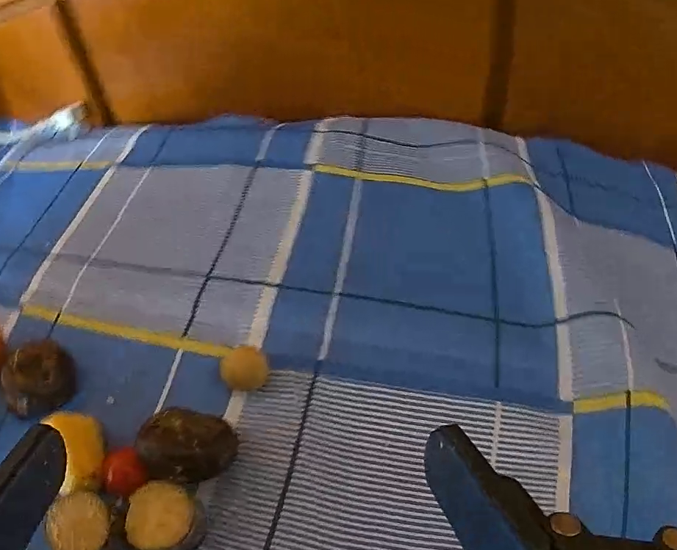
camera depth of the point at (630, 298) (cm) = 25.4
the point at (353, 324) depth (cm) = 24.6
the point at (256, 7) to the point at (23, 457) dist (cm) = 36.1
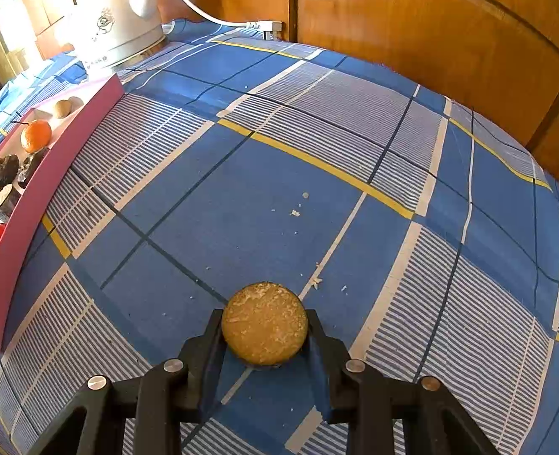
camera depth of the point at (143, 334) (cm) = 11.4
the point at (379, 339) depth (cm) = 11.8
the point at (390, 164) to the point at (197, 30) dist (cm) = 43.2
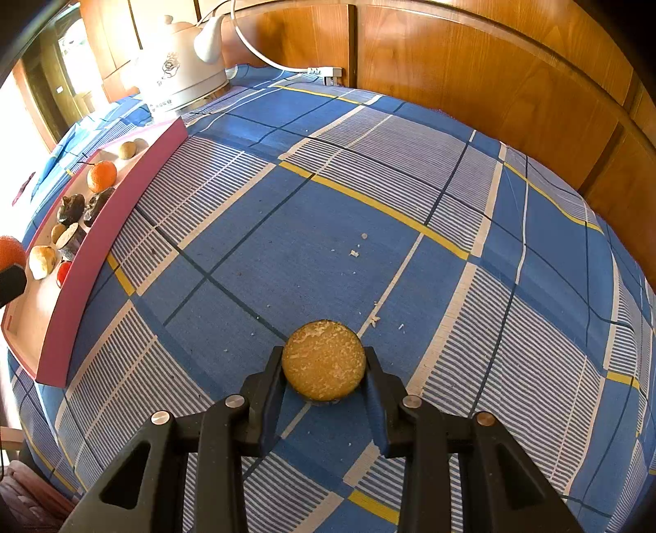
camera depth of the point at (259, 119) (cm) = 23.6
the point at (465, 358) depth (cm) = 12.1
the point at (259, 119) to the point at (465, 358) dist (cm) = 29.8
